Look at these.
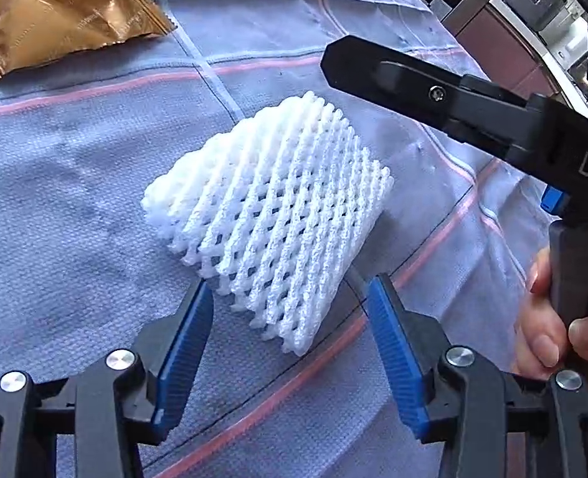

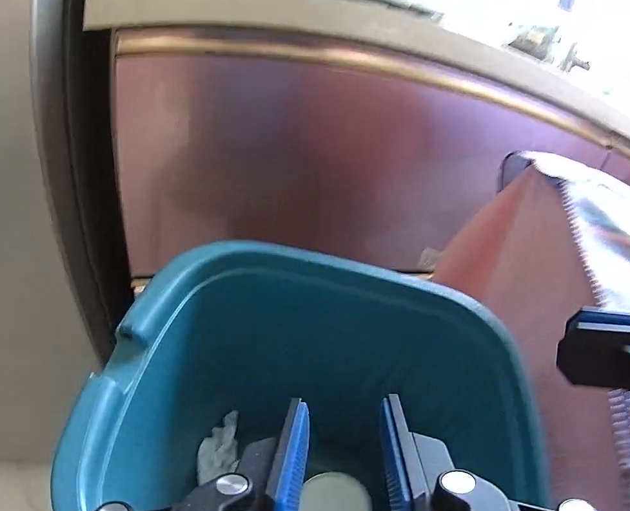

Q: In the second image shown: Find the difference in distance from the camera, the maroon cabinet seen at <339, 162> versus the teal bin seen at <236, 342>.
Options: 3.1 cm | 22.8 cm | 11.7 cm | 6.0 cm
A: 22.8 cm
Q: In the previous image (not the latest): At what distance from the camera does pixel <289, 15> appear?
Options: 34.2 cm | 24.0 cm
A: 24.0 cm
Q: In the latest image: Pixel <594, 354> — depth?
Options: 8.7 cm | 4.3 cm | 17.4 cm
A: 8.7 cm
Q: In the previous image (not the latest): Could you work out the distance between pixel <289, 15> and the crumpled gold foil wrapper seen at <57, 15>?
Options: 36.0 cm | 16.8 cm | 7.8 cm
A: 16.8 cm
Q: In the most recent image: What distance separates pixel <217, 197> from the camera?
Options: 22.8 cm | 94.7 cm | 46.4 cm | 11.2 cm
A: 46.4 cm
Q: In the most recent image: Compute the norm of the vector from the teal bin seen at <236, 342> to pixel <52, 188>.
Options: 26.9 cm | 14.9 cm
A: 26.9 cm
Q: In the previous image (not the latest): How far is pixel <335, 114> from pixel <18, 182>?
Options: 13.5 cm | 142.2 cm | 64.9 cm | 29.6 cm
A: 13.5 cm
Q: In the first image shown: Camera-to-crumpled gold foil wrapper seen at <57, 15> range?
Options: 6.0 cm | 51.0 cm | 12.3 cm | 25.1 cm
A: 12.3 cm
